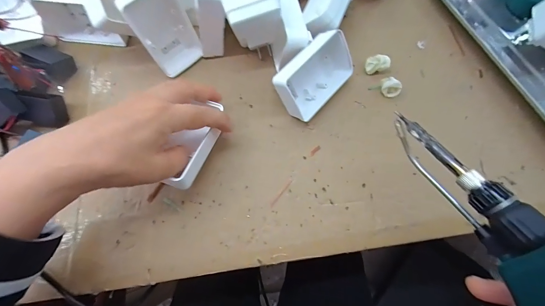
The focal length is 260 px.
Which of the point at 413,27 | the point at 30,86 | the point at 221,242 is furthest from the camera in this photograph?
the point at 413,27

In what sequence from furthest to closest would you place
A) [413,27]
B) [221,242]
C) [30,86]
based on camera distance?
[413,27] → [30,86] → [221,242]

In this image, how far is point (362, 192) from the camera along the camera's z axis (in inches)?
10.50

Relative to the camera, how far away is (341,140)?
289 millimetres

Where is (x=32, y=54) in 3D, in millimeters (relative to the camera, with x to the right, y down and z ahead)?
(-285, -117, 301)

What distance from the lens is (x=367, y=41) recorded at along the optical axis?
0.339 m

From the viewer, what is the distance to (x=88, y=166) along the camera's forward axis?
16.3 cm

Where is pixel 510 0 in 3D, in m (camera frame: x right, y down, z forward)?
(0.311, -0.199, 0.348)

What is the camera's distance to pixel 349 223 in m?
0.256

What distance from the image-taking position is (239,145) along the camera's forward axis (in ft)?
0.930

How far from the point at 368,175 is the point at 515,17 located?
11.75 inches

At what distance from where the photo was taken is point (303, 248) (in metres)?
0.249

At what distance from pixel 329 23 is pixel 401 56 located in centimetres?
10.8

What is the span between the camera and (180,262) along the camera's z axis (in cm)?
24.5

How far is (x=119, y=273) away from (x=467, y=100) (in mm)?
409

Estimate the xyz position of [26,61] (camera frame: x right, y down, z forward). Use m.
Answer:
(-0.290, -0.109, 0.300)

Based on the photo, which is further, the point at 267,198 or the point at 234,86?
the point at 234,86

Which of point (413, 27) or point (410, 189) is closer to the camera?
point (410, 189)

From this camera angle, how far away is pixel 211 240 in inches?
9.83

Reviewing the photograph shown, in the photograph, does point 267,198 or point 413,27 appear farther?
point 413,27

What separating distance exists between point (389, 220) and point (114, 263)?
0.873ft

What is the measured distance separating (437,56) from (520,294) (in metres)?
0.274

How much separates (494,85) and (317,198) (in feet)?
0.810
